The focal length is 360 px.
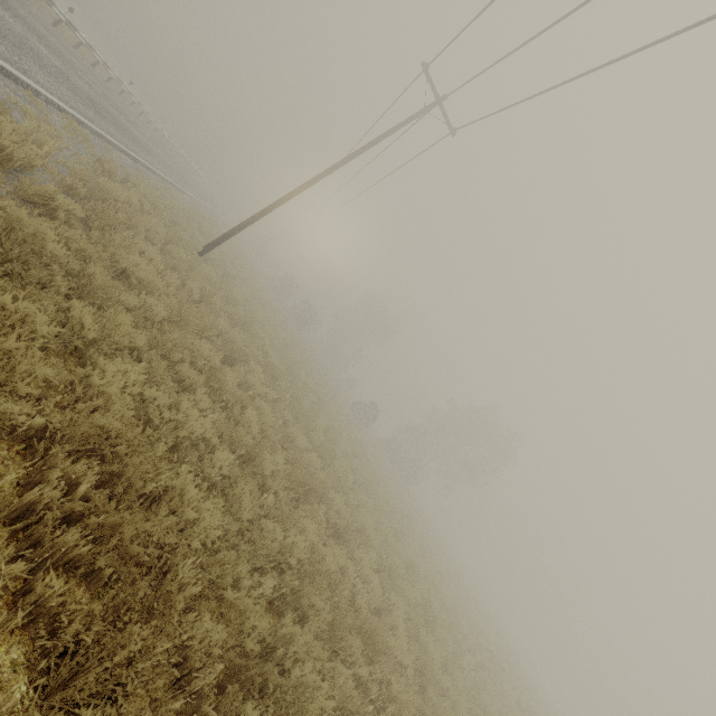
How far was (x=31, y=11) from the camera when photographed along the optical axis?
14.0 meters

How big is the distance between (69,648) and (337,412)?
21996mm

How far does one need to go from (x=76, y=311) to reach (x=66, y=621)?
3.45m

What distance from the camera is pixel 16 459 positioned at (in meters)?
3.08

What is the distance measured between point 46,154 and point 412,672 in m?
11.8

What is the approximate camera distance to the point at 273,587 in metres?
4.82

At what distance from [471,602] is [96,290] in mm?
30448

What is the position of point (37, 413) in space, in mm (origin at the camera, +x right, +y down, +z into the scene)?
(-2892, 500, 3230)

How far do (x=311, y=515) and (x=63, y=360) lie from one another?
16.3ft

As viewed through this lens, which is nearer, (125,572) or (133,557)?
(125,572)

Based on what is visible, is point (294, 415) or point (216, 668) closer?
point (216, 668)

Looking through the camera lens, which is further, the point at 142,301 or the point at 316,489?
the point at 316,489

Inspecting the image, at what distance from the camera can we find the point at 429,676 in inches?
289

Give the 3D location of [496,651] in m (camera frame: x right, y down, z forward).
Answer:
(7.54, 16.02, 19.53)

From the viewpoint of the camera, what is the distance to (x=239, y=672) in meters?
3.36

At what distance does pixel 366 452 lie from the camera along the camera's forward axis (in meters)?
23.5

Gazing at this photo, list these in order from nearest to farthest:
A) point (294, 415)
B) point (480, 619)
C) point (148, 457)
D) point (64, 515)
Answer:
point (64, 515)
point (148, 457)
point (294, 415)
point (480, 619)

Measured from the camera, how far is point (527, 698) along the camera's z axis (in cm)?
1898

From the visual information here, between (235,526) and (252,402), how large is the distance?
3.69 metres

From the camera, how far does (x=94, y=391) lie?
3805 mm

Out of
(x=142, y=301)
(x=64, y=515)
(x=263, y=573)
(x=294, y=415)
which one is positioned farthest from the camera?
(x=294, y=415)

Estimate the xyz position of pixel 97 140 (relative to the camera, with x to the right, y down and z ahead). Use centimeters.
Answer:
(-850, -711, 1170)
